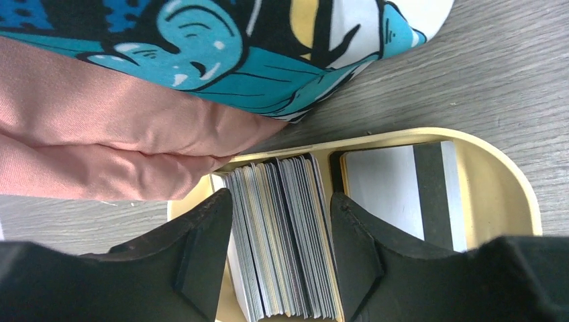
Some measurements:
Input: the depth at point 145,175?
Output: It's 0.112 metres away.
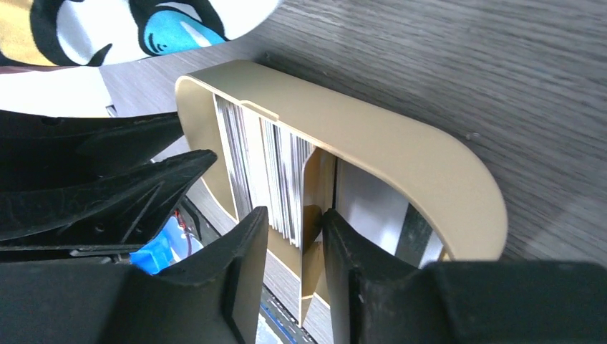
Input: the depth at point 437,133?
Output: It's 0.107 metres away.
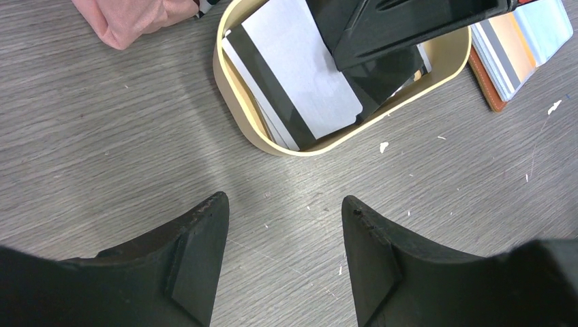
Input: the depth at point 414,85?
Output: It's 0.235 metres away.
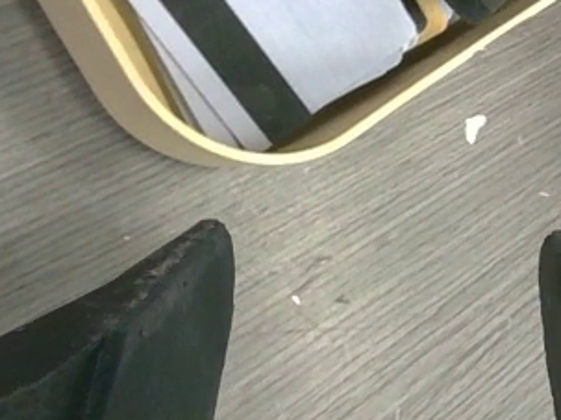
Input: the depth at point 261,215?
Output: It's 0.227 metres away.
